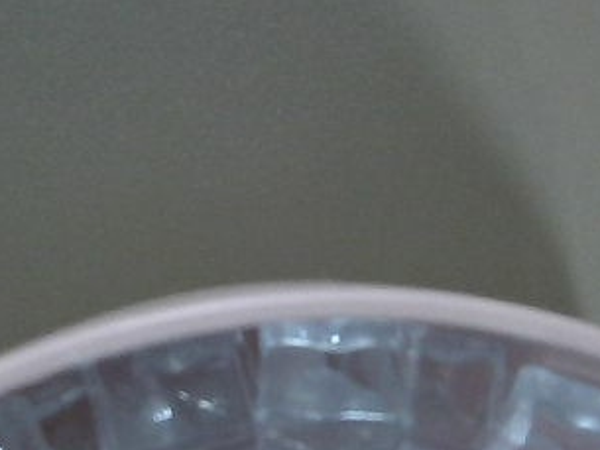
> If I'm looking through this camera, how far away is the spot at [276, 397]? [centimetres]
13.2
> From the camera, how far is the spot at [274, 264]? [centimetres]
20.4
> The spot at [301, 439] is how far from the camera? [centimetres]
13.2
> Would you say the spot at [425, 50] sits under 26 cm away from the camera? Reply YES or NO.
YES.
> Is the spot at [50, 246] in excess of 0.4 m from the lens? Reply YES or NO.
NO.
